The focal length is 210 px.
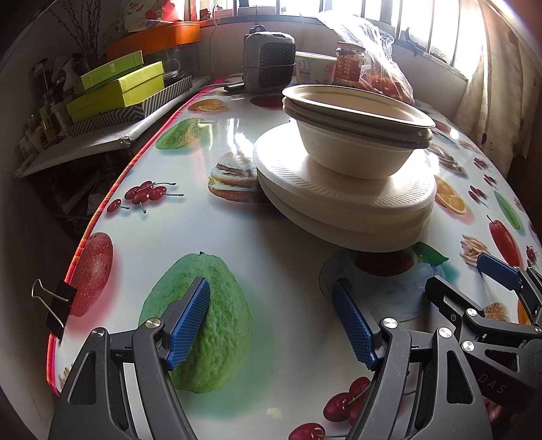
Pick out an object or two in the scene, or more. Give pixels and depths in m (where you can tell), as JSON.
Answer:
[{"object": "binder clip", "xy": [56, 304]}, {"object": "small heater", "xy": [269, 63], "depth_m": 0.299}]

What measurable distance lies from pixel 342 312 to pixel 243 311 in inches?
2.23

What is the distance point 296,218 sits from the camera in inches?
5.52

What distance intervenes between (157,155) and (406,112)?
0.913ft

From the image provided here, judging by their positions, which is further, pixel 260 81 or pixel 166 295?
pixel 260 81

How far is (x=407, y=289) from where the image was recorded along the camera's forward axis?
11.9cm

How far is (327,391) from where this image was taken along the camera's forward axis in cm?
8.5

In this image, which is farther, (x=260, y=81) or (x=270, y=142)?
(x=260, y=81)

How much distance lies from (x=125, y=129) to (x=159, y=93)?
0.11 metres

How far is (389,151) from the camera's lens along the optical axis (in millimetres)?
115

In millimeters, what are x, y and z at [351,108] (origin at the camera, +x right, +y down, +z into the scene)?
(87, -128, 184)

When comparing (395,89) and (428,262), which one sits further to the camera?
(395,89)

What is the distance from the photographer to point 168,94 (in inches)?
14.24

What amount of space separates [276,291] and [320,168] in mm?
105

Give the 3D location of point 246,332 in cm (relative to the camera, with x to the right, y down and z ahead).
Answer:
(-1.3, 5.9, 10.7)

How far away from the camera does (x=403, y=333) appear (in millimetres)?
63

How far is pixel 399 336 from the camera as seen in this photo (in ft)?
0.20

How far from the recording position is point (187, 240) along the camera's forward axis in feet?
0.47
